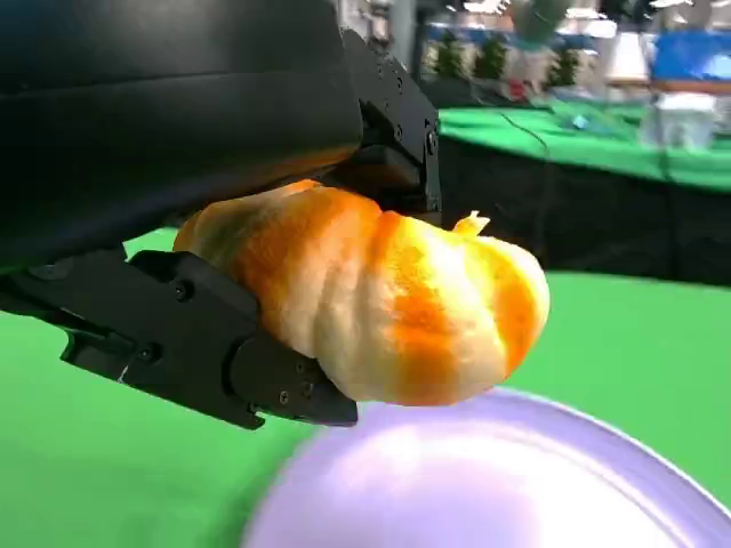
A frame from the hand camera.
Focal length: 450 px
What's the camera depth reading for the surface at x=671, y=510, in centimeters?
17.4 cm
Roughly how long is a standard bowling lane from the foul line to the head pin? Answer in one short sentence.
It is about 18 metres, or 60 feet, long.
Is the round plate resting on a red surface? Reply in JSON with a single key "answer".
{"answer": "no"}
How much farther off is the surface at x=713, y=507 than the bread @ x=388, y=309, in centimeters?
6.7 cm
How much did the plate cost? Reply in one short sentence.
I can't tell the plate's price from the photo.
For the surface at x=226, y=466 and the surface at x=576, y=516, which is farther from the camera?
The surface at x=226, y=466
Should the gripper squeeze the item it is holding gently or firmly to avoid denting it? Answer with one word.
Gently
What's the distance from my viewpoint to the plate @ x=514, y=481, in centimeters?
20.3 cm
